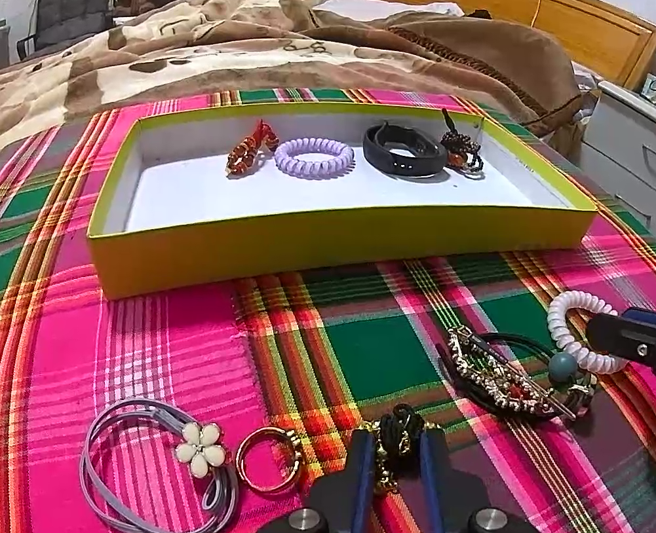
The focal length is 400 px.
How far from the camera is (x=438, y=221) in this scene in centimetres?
18.8

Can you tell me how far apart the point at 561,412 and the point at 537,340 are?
0.147 ft

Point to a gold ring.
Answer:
(267,458)

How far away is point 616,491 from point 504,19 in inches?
62.93

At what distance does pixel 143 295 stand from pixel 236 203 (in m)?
0.080

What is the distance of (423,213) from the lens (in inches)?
7.16

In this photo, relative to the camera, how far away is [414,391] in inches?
5.59

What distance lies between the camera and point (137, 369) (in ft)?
0.457

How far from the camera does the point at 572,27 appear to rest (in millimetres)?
1000

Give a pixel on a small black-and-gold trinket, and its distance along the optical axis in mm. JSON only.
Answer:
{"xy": [397, 436], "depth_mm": 120}

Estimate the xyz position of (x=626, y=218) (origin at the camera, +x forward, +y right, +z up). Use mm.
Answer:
(292, 266, 56)

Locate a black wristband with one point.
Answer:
(402, 149)

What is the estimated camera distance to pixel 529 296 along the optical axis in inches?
7.52

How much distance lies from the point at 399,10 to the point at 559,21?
1.977 feet

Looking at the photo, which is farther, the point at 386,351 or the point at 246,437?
the point at 386,351

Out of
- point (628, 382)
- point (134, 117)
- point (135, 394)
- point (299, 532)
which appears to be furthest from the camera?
point (134, 117)

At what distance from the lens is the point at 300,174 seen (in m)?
0.252

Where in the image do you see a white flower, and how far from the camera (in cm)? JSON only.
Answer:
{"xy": [201, 450], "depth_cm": 10.6}

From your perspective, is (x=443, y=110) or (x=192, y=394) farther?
(x=443, y=110)

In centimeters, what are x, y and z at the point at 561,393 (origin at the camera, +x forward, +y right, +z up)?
(14.2, 9.8, -5.2)

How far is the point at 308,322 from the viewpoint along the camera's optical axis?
16.5 centimetres

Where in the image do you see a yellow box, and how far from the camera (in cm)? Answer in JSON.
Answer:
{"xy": [338, 236], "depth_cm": 17.9}

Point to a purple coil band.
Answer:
(313, 158)
